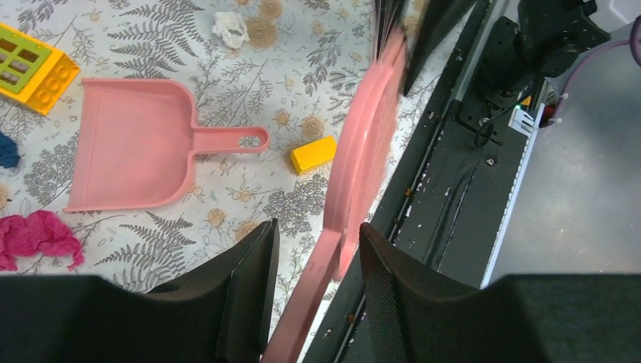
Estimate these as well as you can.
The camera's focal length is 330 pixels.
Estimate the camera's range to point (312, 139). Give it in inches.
Depth: 15.5 inches.
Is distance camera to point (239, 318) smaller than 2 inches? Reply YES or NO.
NO
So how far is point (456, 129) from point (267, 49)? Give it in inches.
About 10.5 inches.
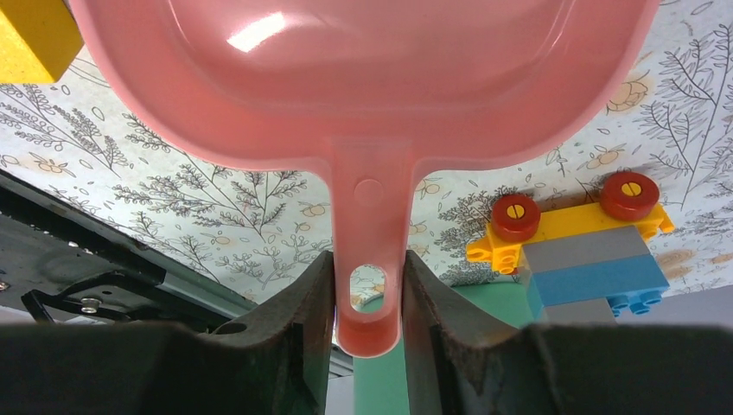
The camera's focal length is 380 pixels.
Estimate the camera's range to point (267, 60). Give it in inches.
Depth: 4.9 inches.
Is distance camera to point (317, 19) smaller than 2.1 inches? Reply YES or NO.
NO
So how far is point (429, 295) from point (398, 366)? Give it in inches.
About 8.8 inches.
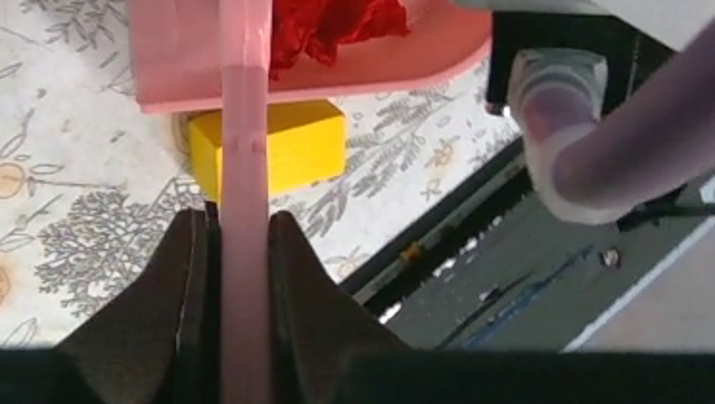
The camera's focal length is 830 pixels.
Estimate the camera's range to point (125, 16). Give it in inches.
Depth: 10.0 inches.
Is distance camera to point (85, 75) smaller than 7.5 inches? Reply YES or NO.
NO
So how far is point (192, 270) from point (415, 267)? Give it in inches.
About 11.5 inches.
